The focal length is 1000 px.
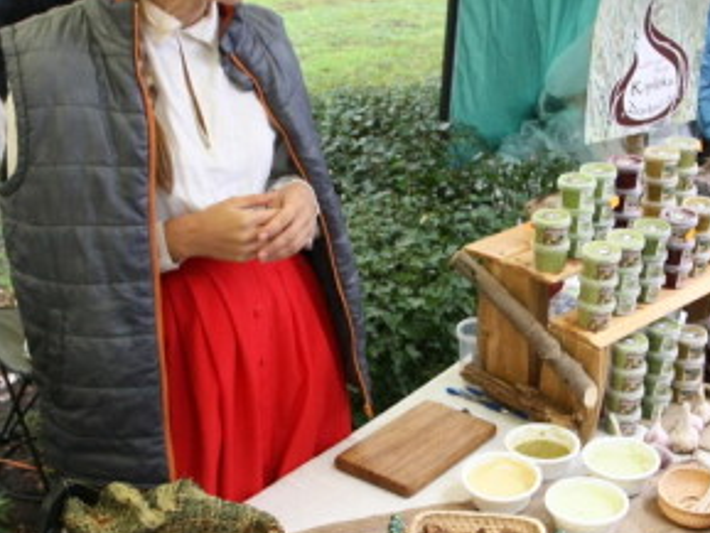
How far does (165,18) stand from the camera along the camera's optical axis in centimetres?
212

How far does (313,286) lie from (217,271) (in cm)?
32

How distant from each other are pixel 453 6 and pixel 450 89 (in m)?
0.48

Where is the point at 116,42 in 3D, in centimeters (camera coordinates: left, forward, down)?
(47, 208, -44)

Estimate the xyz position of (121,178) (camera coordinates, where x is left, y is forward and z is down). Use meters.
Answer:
(0.46, 2.08, -0.17)

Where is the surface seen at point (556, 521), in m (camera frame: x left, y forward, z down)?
(-0.42, 2.04, 0.54)

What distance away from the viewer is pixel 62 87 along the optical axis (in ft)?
6.80

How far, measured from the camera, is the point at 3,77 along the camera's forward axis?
2.68 m

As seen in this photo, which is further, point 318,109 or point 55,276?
point 318,109

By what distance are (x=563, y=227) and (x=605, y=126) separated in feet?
2.54

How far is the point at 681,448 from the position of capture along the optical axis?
2.35m

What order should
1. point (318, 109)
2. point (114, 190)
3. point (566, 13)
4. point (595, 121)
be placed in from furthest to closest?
1. point (318, 109)
2. point (566, 13)
3. point (595, 121)
4. point (114, 190)

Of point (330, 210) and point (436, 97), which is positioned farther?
point (436, 97)

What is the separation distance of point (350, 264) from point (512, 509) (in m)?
0.76

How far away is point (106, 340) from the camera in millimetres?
2144

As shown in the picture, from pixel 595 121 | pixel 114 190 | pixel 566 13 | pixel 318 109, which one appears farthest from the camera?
pixel 318 109

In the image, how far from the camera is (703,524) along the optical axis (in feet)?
6.73

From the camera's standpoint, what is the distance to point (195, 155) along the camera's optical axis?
219 centimetres

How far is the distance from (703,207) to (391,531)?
131cm

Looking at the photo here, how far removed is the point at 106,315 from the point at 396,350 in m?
1.62

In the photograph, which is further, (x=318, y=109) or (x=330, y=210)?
(x=318, y=109)

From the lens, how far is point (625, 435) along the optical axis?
7.80 ft

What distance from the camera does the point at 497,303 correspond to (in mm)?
2432
